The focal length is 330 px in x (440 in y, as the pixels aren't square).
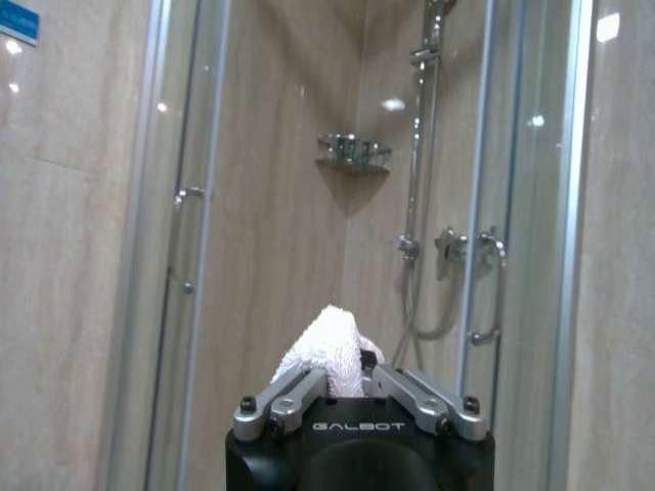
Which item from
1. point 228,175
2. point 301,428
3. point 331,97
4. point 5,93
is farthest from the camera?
point 331,97

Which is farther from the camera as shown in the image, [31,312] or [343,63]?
[343,63]

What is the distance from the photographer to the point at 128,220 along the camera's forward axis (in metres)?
0.950

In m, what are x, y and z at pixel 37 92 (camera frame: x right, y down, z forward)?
(-0.756, -0.304, 0.847)

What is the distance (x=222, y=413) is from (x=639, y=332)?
3.963 ft

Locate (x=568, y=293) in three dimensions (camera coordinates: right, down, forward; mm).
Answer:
(611, 82, 862)

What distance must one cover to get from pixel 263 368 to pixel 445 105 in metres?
1.010

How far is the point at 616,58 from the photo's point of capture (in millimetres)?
861

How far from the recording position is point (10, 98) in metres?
0.817

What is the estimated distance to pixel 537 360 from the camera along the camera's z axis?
909 mm

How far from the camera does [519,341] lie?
0.959 meters

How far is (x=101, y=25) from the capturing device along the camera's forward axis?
927 millimetres

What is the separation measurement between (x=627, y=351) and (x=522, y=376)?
240mm

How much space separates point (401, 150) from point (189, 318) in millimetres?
988

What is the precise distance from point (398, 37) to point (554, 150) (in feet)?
2.516

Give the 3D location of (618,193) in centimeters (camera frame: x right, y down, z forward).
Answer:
(71.0, -10.7, 82.7)

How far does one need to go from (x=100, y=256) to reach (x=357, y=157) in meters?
0.956

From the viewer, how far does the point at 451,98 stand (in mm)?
1215

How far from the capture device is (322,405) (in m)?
0.151

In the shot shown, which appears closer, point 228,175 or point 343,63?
point 228,175

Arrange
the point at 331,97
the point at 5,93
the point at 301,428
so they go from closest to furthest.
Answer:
1. the point at 301,428
2. the point at 5,93
3. the point at 331,97

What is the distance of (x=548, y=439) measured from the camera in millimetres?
872
